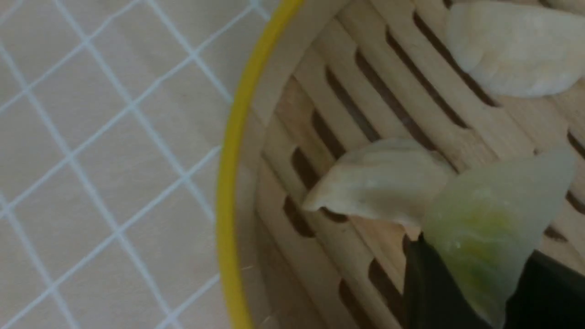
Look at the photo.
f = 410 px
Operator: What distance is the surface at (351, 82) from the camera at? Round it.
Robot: 18 cm
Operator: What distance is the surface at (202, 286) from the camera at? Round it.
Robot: 19 cm
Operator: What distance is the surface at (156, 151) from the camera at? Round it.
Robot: 21 cm
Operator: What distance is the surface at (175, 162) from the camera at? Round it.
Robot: 21 cm
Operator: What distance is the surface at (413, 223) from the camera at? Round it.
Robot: 15 cm
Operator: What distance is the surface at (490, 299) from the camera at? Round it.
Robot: 11 cm
